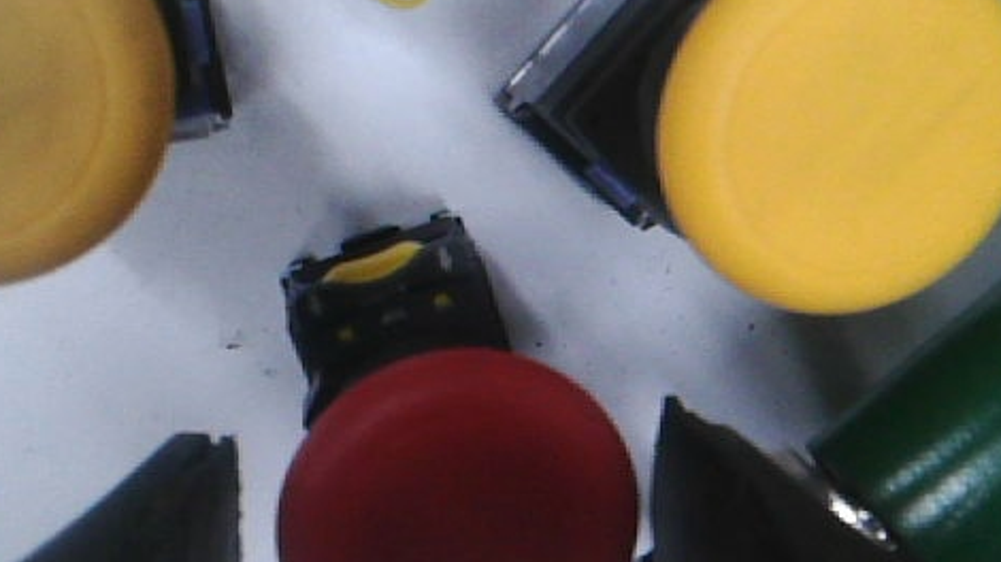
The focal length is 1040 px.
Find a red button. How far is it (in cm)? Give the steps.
Pixel: (458, 509)
Edge pixels: (280, 520), (635, 520)
Size in the image = 635 − 280 = 355 px
Real size ≈ 3.7 cm
Depth = focal length × real size / size in the image = 1040 × 3.7 / 355 = 10.8 cm
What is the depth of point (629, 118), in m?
0.14
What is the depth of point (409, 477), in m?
0.10
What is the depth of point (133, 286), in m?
0.17
